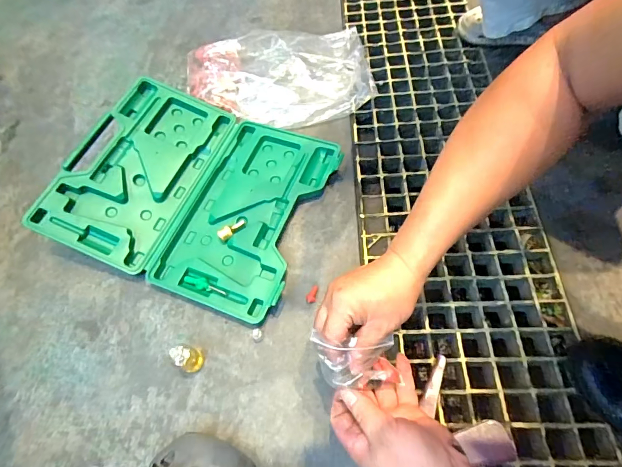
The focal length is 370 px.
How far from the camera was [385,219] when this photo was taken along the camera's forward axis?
592 mm

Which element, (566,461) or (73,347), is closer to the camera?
(566,461)

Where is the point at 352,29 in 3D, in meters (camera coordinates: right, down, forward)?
(0.090, -0.448, 0.805)

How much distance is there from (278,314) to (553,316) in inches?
15.18

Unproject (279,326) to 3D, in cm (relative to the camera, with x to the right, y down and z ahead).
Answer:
(-4.5, 13.2, 52.1)

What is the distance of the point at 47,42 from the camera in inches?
32.98

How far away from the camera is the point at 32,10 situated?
88.1 cm

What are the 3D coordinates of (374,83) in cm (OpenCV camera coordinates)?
(12.6, -29.8, 72.8)

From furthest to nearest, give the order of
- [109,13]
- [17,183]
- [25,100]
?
1. [109,13]
2. [25,100]
3. [17,183]

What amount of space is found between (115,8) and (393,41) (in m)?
0.678

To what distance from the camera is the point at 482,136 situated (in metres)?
0.326

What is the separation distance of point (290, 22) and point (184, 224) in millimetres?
547

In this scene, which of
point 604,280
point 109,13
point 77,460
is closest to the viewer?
point 77,460

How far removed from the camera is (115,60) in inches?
32.11

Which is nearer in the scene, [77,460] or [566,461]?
[566,461]

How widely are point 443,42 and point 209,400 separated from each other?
803 mm

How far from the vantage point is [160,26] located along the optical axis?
846 millimetres

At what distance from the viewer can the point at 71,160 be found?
1.933ft

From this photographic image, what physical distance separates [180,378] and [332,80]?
1.968 feet

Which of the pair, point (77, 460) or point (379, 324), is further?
point (77, 460)

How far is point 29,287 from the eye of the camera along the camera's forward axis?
0.584m

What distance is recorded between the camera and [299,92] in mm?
717

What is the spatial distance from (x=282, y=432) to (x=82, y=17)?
100.5 centimetres
